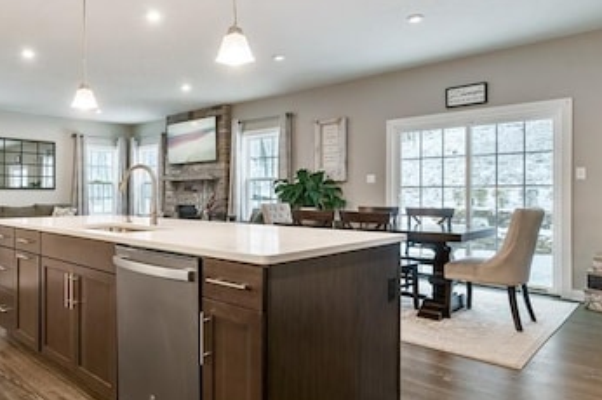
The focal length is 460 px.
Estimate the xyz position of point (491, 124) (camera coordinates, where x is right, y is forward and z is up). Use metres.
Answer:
(2.02, 5.62, 0.84)

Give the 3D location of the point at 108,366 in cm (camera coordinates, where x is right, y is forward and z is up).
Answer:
(-95, 216, -82)

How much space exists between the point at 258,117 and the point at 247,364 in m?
6.41

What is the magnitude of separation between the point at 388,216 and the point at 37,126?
7.11 m

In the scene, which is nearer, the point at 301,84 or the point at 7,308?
the point at 7,308

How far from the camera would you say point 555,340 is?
3822mm

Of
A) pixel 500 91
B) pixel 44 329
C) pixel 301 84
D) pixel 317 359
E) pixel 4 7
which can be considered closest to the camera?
pixel 317 359

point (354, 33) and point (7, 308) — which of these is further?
point (354, 33)

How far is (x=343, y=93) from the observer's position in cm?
673

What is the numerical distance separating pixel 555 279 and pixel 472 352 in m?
2.38

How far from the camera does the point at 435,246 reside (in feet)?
14.2

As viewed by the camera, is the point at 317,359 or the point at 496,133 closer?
the point at 317,359

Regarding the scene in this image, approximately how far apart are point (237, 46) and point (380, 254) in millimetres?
1276

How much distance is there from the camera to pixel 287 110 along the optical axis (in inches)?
288

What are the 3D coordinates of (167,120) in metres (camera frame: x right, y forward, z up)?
(-2.70, 8.91, 1.58)

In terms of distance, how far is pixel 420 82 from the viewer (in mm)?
6059

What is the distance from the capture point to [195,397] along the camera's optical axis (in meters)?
1.75

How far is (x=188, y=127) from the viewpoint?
27.9 feet

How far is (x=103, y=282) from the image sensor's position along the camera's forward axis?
2.18 meters

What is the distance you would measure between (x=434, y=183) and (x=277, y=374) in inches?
187

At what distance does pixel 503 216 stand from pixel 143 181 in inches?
282

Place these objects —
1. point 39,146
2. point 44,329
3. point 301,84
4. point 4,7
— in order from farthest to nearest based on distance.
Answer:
point 39,146 > point 301,84 > point 4,7 > point 44,329

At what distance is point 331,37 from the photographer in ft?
15.5
